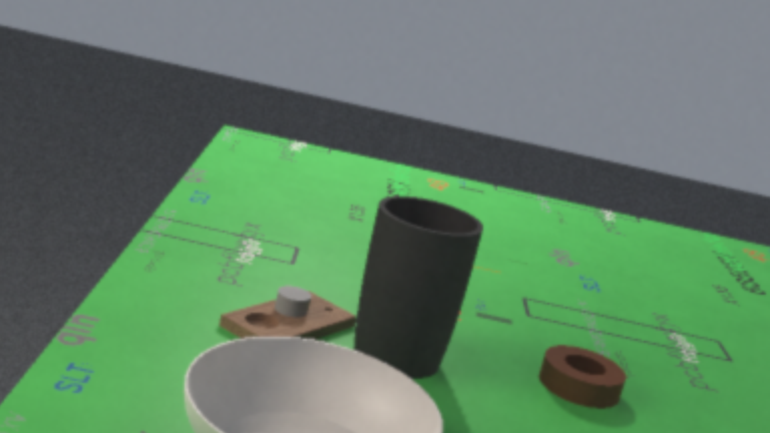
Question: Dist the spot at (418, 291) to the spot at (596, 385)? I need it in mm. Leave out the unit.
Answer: 155

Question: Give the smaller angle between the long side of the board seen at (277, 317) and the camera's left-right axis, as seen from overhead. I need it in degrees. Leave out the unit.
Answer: 53

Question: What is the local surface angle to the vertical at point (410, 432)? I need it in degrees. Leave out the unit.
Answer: 37

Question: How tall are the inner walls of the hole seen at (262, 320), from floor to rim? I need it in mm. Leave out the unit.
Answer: 6

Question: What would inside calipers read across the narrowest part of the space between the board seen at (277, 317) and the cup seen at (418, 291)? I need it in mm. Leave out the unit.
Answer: 16

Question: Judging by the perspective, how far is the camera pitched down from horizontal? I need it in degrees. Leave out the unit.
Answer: 18

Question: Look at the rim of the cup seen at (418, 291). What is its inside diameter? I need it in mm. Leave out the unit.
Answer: 68

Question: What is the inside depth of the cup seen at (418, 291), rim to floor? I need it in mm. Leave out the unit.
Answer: 110

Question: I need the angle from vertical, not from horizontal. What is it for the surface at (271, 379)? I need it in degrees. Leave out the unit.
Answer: 40

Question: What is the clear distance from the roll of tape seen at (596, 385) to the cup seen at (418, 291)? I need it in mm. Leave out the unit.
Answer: 76

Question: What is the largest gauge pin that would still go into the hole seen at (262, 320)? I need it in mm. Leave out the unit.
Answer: 26

